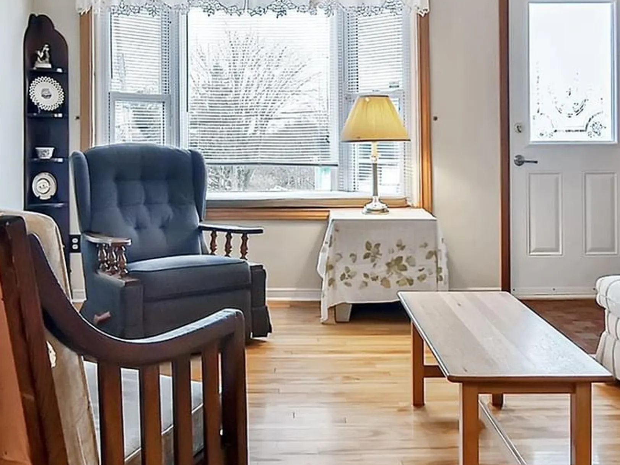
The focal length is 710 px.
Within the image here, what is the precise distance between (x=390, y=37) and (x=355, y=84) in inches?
14.9

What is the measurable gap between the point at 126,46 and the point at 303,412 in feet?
8.85

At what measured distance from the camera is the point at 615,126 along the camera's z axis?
4647 mm

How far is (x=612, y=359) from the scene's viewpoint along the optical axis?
3185 mm

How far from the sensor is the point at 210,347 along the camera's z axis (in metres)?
1.52

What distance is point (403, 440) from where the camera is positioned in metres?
2.60

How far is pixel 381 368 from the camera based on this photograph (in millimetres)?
3367

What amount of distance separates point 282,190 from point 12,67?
1829 millimetres

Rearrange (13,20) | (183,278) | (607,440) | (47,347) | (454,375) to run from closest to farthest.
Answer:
(47,347) < (454,375) < (607,440) < (183,278) < (13,20)

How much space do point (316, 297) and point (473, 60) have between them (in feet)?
5.98

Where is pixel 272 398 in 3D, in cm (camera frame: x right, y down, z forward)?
(-16, 66, 297)

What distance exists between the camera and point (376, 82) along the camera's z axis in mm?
4575

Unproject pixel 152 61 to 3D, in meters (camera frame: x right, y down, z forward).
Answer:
(-1.03, -1.11, 4.45)

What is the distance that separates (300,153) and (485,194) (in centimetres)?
121

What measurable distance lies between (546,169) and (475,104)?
61 cm

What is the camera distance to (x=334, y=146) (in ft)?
15.2

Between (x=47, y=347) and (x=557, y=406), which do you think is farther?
(x=557, y=406)

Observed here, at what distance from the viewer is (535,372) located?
2.04 m

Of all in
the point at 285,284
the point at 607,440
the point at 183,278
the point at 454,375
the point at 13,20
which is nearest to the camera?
the point at 454,375

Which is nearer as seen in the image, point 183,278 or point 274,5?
point 183,278

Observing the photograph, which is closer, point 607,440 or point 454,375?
point 454,375

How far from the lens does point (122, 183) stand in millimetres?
3693

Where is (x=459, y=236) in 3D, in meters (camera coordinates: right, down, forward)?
(0.95, 0.01, 4.67)
